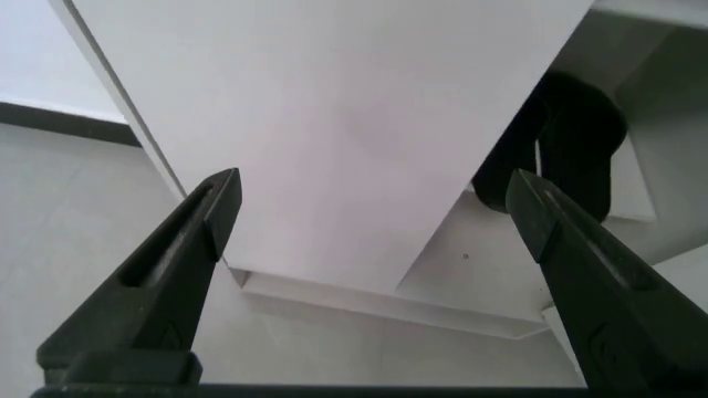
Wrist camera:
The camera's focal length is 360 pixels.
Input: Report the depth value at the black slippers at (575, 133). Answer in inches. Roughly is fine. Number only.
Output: 16
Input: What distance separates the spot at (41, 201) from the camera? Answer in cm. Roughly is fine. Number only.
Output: 73
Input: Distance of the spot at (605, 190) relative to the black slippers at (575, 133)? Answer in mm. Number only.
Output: 73
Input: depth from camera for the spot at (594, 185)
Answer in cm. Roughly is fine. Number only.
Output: 38
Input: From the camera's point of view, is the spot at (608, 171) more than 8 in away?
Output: yep
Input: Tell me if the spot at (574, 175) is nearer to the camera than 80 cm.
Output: yep
